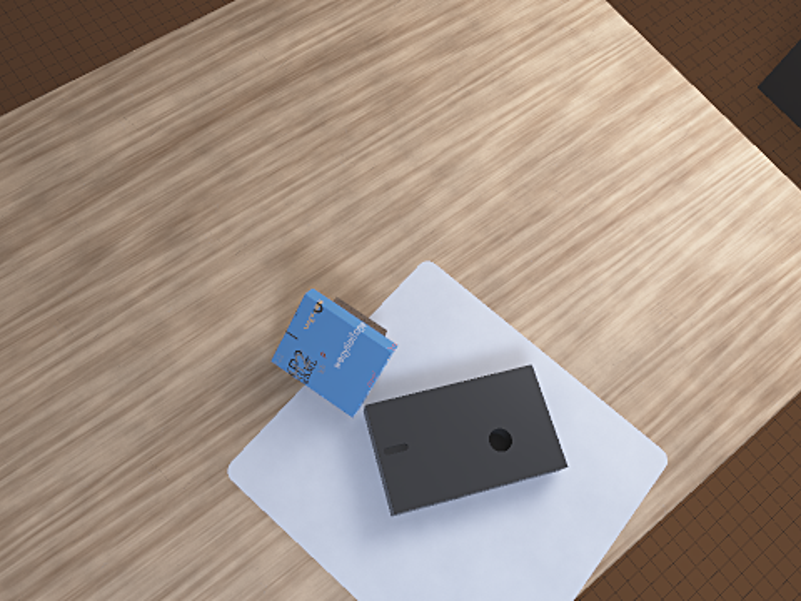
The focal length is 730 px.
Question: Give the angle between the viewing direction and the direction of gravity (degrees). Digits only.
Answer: 23

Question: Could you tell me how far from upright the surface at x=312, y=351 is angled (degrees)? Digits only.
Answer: 42

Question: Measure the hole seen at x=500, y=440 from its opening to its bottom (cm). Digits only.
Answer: 2.2

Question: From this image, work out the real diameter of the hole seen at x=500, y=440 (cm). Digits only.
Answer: 2.3

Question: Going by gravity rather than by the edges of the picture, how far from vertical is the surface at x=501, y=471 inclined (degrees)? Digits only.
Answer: 90

